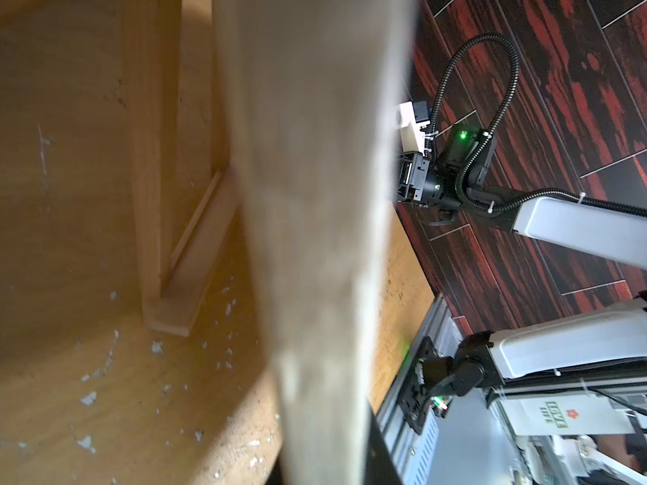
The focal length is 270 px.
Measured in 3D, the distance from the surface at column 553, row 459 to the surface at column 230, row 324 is 1.135 meters.
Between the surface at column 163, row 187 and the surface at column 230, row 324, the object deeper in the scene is the surface at column 230, row 324.
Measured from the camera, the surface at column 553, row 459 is 0.836 meters away.
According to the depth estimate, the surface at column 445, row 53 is 0.615 meters from the camera.
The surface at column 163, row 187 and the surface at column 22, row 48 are 0.219 meters apart.
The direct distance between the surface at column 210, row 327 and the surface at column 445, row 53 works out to 0.706 meters.
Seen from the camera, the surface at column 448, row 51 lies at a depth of 0.611 meters.
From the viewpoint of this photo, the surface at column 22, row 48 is 0.228 meters away.
